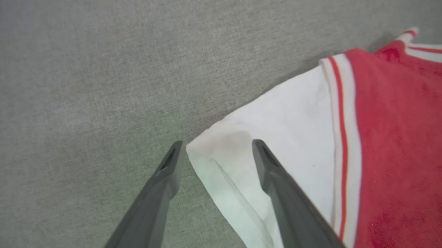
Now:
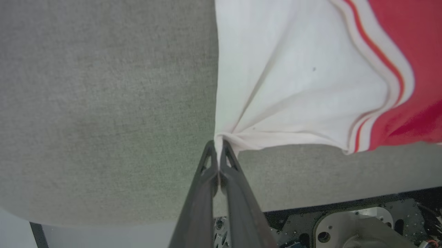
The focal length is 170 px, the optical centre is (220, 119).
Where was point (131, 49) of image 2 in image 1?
out of view
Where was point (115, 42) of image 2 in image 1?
out of view
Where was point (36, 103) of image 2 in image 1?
out of view
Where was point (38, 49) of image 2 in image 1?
out of view
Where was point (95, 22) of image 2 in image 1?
out of view
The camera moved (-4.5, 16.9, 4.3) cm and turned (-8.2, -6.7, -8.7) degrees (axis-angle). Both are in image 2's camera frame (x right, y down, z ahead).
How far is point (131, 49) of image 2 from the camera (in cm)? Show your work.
Same point in image 1: out of view, so can't triangulate
Depth by eye ≈ 13.4 cm
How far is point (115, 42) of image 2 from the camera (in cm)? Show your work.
Same point in image 1: out of view, so can't triangulate
Depth by eye ≈ 13.5 cm
